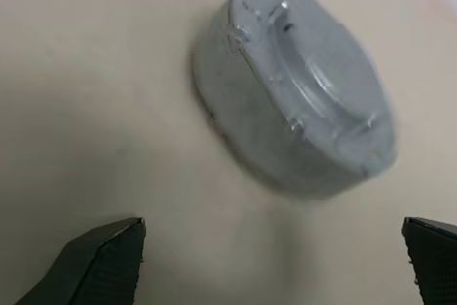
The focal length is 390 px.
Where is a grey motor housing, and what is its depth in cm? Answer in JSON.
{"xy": [288, 85], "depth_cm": 12.4}
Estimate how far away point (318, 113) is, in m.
0.129
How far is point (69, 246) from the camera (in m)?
0.072
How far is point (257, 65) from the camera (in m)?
0.118
